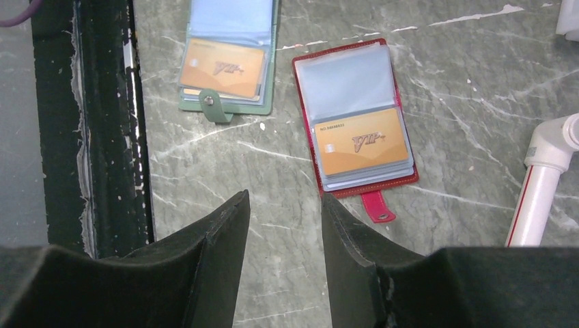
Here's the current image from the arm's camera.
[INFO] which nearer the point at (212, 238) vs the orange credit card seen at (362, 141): The point at (212, 238).
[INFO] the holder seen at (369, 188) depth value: 0.307 meters.
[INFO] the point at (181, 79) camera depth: 0.327 meters.
